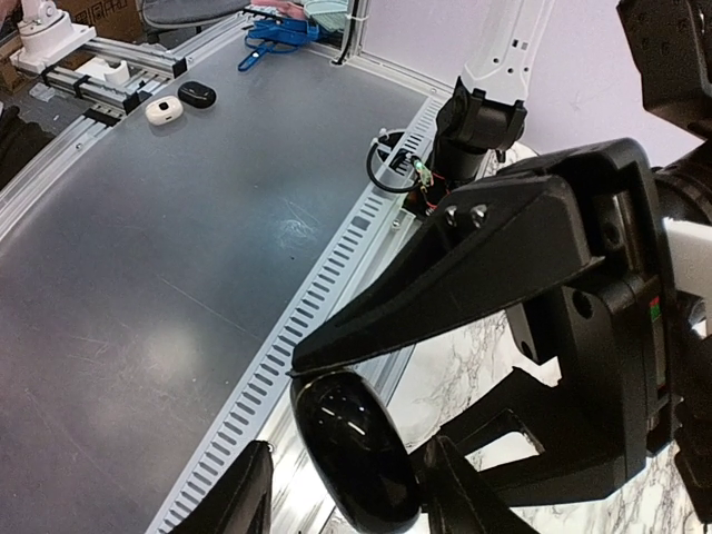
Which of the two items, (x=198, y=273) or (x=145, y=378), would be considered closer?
(x=145, y=378)

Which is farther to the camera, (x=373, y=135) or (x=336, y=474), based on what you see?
(x=373, y=135)

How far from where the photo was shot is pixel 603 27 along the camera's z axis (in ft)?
1.301

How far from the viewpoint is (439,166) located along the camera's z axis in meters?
0.448

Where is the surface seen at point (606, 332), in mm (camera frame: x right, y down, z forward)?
(64, 17, 78)

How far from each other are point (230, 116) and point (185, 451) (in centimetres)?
42.7

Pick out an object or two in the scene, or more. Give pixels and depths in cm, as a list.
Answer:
- glossy black charging case (356, 451): 8.3 cm

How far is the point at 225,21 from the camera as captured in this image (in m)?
0.648

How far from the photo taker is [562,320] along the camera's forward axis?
0.111m

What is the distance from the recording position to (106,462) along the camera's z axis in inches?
10.48

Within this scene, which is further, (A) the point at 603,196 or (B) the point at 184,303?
(B) the point at 184,303

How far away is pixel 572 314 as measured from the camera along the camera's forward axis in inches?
3.62

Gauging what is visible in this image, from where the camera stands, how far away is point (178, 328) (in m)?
0.342

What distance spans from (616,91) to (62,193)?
81.5cm

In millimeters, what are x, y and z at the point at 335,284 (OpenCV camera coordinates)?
(-11, 20, 389)

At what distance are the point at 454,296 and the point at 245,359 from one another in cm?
29.3

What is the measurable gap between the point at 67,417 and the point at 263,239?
0.277 m

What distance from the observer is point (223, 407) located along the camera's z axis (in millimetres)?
312
